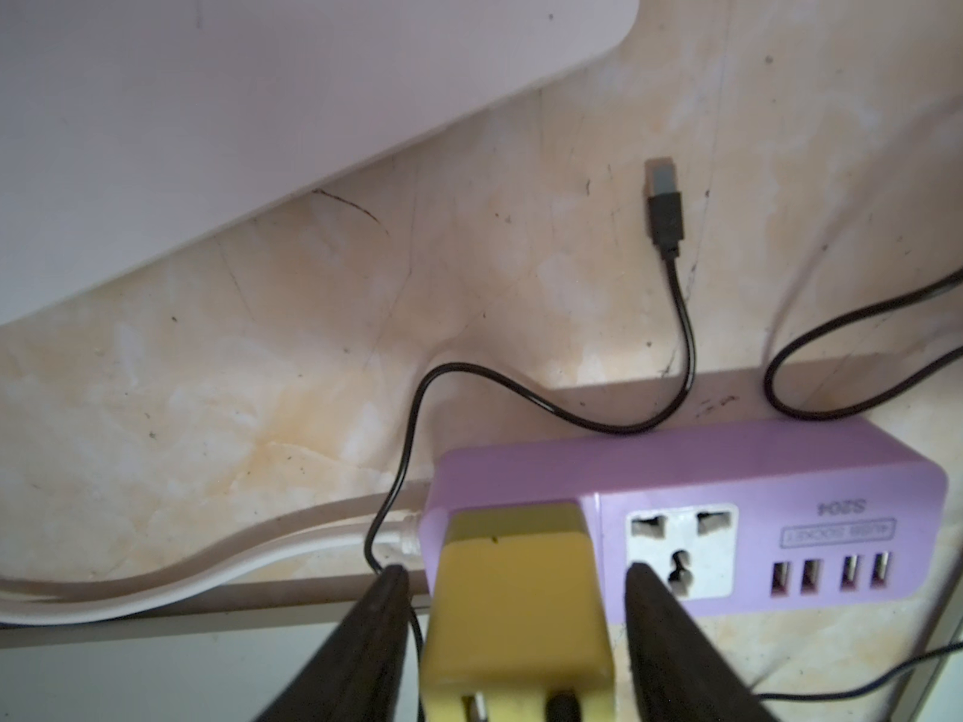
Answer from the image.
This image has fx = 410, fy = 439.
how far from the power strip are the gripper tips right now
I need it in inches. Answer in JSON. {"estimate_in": 3.2}
